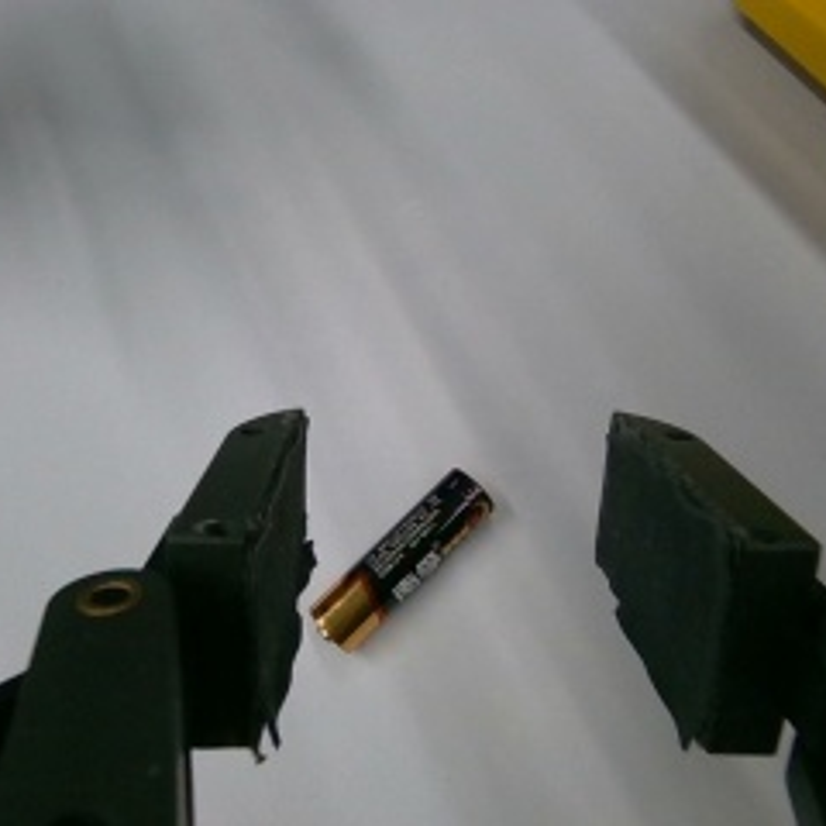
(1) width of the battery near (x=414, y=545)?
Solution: 1.3 cm
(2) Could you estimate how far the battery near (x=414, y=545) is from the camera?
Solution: 17.1 cm
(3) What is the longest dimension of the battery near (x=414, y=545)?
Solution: 5.0 cm
